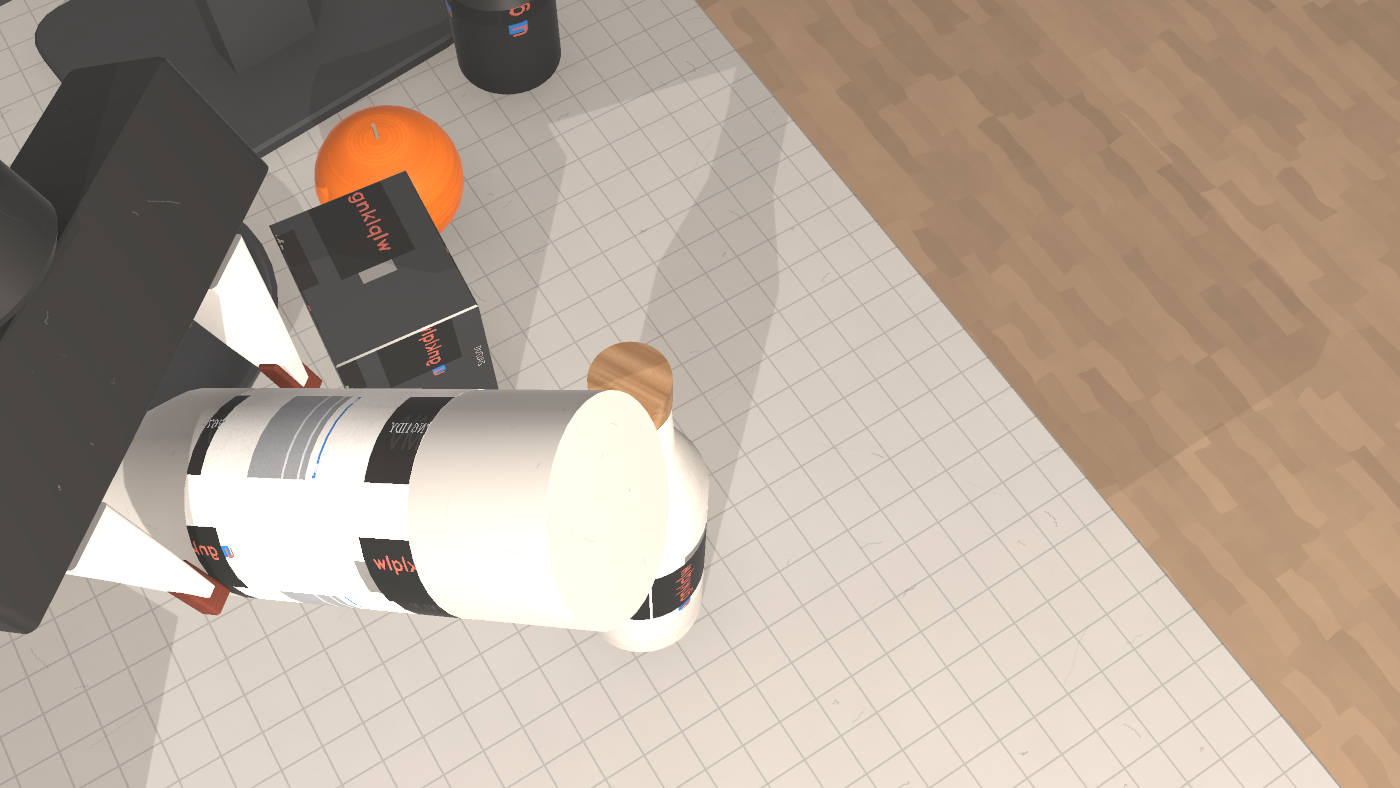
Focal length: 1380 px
the box near (386,291) distance from viewpoint (m): 0.620
the bottle near (409,498)–the box near (386,291) distance (m): 0.302
camera range to the bottle near (409,498) (m): 0.335
